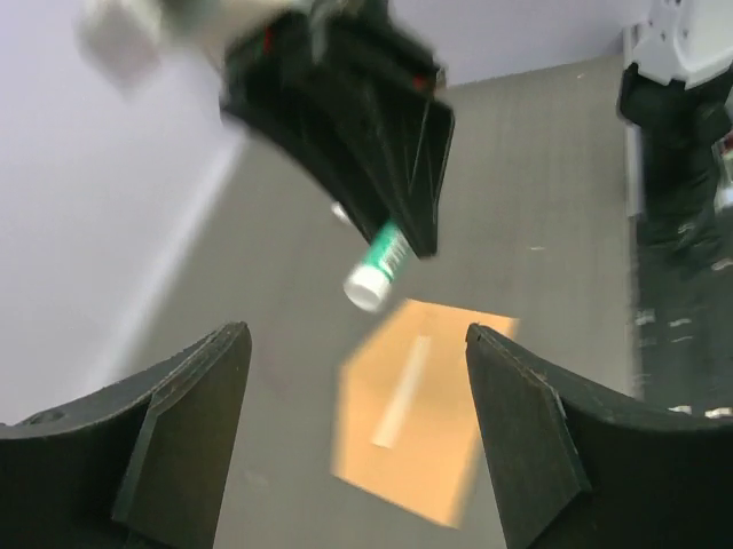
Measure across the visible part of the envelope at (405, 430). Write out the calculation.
Physical size ≈ 21.7 cm
Edge pixels: (386, 500), (441, 304)
Size in the image = √((441 − 386)² + (500 − 304)²) = 204 px
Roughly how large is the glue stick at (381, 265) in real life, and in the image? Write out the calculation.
Physical size ≈ 4.3 cm
Edge pixels: (355, 305), (402, 234)
Size in the image = √((402 − 355)² + (305 − 234)²) = 85 px
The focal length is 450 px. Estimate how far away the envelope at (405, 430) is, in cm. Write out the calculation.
Distance from the camera = focal length × physical size / size in the image = 450 × 21.7 / 204 = 47.9 cm
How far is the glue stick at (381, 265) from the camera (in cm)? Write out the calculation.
Distance from the camera = focal length × physical size / size in the image = 450 × 4.3 / 85 = 22.8 cm
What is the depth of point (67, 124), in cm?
67.1
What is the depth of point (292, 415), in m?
0.523
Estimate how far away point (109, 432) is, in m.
0.066
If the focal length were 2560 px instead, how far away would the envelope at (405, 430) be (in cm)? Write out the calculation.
Distance from the camera = focal length × physical size / size in the image = 2560 × 21.7 / 204 = 272.3 cm
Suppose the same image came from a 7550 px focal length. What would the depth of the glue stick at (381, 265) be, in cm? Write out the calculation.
Distance from the camera = focal length × physical size / size in the image = 7550 × 4.3 / 85 = 381.9 cm
